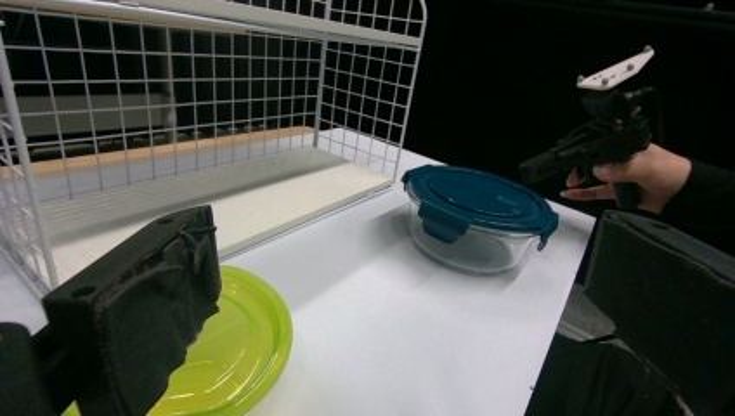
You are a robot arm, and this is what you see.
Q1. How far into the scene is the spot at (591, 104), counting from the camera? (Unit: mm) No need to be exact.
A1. approximately 420 mm

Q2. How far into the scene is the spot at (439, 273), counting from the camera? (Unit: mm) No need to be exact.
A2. approximately 366 mm

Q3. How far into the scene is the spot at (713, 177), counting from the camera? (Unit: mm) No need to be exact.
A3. approximately 409 mm

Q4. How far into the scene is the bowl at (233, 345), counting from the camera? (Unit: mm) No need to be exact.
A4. approximately 175 mm

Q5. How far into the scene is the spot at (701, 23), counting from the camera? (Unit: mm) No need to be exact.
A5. approximately 891 mm

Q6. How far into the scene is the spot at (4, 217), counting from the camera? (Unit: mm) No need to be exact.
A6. approximately 293 mm

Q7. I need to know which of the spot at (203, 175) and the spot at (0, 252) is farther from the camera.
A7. the spot at (203, 175)

